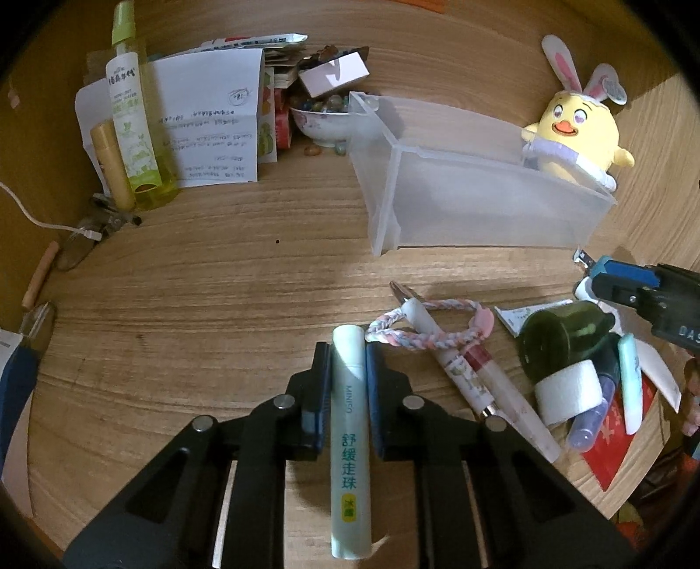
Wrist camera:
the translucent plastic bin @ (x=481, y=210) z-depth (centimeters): 16.6
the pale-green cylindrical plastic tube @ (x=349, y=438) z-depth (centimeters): 9.2
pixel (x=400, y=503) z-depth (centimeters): 8.6
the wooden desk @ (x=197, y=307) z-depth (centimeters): 14.4
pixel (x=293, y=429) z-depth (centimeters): 6.7
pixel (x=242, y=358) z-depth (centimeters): 12.7
